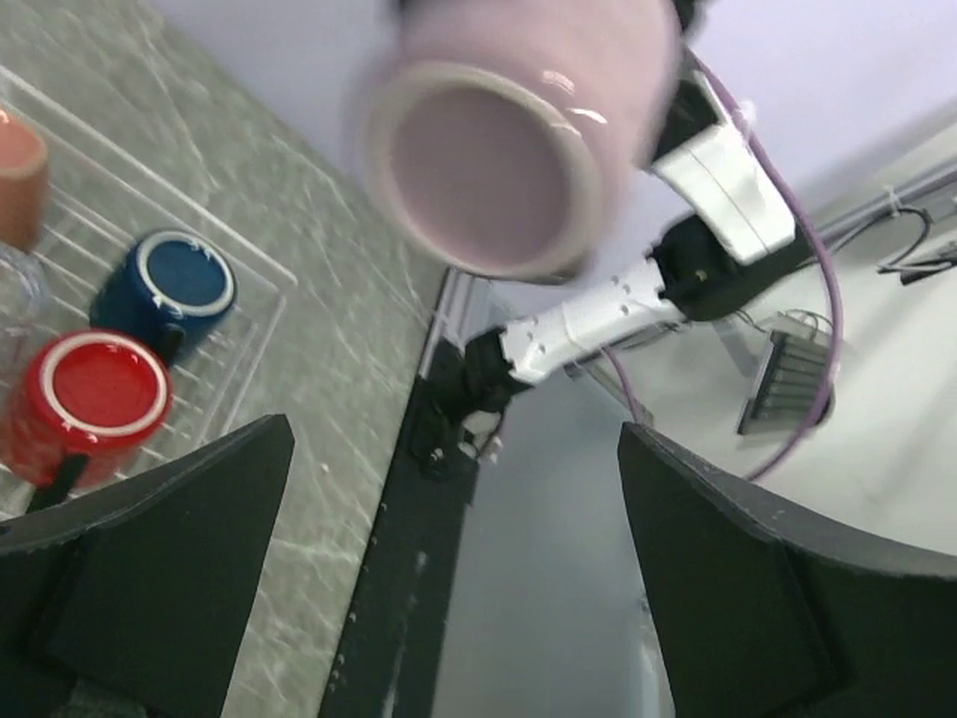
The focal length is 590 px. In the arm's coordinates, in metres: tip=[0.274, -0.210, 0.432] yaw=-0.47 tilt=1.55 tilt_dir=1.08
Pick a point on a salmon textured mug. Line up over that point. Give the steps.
Salmon textured mug: at (513, 115)
Where the gripper would land: (61, 659)
Gap right in the picture ~ -0.019 m, ignoring height (the point only appears right of the landing spot because of the viewpoint)
Gap up in the picture ~ 0.072 m
Picture right, in the arm's axes = (cos(yaw), sin(yaw)) = (cos(-0.47), sin(-0.47)) = (0.892, -0.453)
Picture up, in the arm's axes = (-sin(yaw), cos(yaw)) = (0.453, 0.892)
Move = gap right * picture right + gap up * picture up = -0.019 * (0.892, -0.453) + 0.072 * (0.453, 0.892) = (0.016, 0.073) m
Goal = tip + move = (0.274, -0.210) + (0.016, 0.073) = (0.290, -0.137) m
Distance to move = sqrt(0.016**2 + 0.073**2) = 0.075 m
Lined up to begin with (within 0.02 m)? 0.075 >= 0.02, so no
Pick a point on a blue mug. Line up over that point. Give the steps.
Blue mug: at (171, 290)
Where the gripper would land: (61, 659)
Gap right in the picture ~ -0.046 m, ignoring height (the point only appears right of the landing spot because of the viewpoint)
Gap up in the picture ~ 0.222 m
Picture right, in the arm's axes = (cos(yaw), sin(yaw)) = (cos(-0.47), sin(-0.47)) = (0.892, -0.453)
Picture up, in the arm's axes = (-sin(yaw), cos(yaw)) = (0.453, 0.892)
Move = gap right * picture right + gap up * picture up = -0.046 * (0.892, -0.453) + 0.222 * (0.453, 0.892) = (0.060, 0.219) m
Goal = tip + move = (0.274, -0.210) + (0.060, 0.219) = (0.334, 0.009) m
Distance to move = sqrt(0.060**2 + 0.219**2) = 0.227 m
Lined up to begin with (within 0.02 m)? 0.227 >= 0.02, so no
